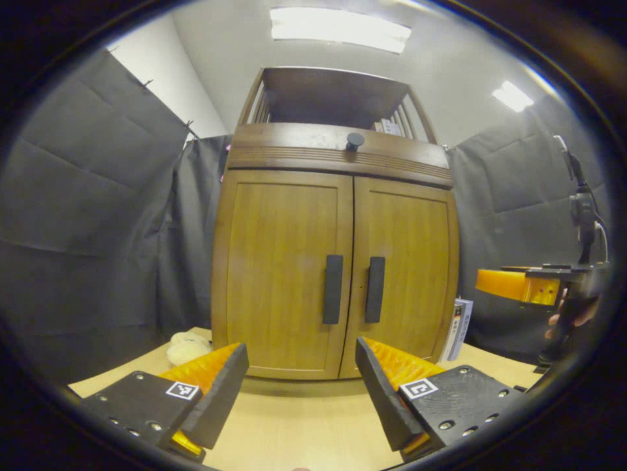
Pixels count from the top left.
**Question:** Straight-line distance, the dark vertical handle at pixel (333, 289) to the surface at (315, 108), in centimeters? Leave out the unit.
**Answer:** 95.5

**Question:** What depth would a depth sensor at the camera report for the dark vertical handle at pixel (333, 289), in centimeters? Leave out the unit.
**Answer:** 39.7

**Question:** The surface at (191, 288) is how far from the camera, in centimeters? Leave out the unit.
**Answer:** 106.9

